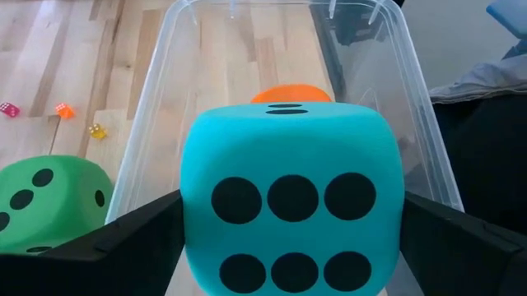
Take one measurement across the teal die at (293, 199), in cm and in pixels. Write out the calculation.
Actual size: about 7.3 cm
Endpoints: (183, 199), (403, 199)
Size in the image = 403 - 183 = 220 px
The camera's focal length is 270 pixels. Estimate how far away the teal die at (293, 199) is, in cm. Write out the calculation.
Depth = focal length * actual size / size in the image = 270 * 7.3 / 220 = 9.0 cm
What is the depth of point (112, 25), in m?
0.423
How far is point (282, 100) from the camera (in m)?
0.248
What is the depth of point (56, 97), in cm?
36.1
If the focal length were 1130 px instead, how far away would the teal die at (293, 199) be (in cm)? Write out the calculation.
Depth = focal length * actual size / size in the image = 1130 * 7.3 / 220 = 37.5 cm
